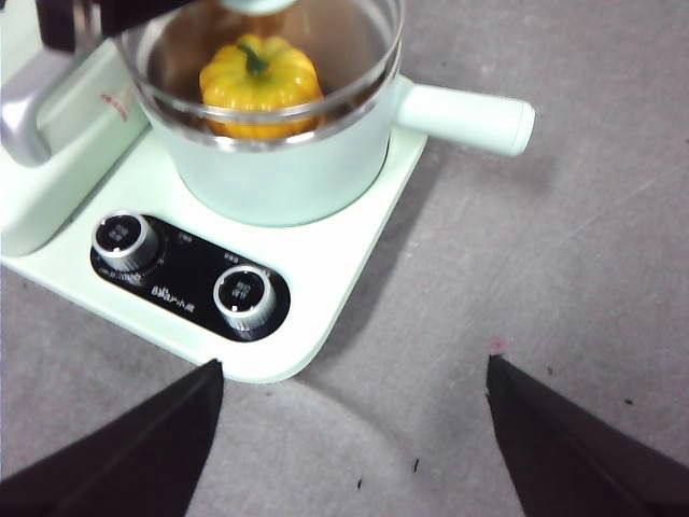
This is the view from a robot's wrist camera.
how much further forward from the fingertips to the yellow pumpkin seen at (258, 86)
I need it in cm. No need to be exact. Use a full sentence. The gripper's remaining advance to be level with the yellow pumpkin seen at (258, 86) is 22 cm.
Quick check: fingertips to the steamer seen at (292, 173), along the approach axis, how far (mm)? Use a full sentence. Only counting the approach direction, the steamer seen at (292, 173) is forward of the fingertip plane by 165 mm.
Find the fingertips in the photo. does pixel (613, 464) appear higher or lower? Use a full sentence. In the photo, pixel (613, 464) appears lower than the fingertips.
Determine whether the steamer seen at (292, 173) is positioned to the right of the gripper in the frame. no
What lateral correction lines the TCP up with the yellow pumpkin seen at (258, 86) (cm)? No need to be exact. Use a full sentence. Relative to the jaws, the side-to-side position of the yellow pumpkin seen at (258, 86) is 6 cm to the left.
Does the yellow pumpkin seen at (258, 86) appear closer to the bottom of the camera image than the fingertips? No.
